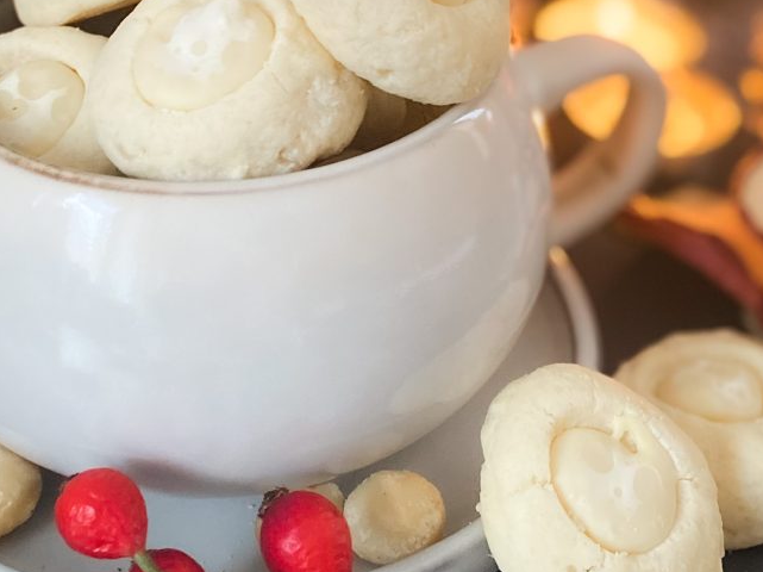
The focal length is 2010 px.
Farther one, the lit candle near (x=682, y=117) or the white ceramic mug? Answer in a sentence.
=> When the lit candle near (x=682, y=117) and the white ceramic mug are compared by camera distance, the farther is the lit candle.
How long is the lit candle near (x=682, y=117) at its longest point? Answer in a sentence.
=> Along its longest axis, the lit candle near (x=682, y=117) measures 4.6 centimeters.
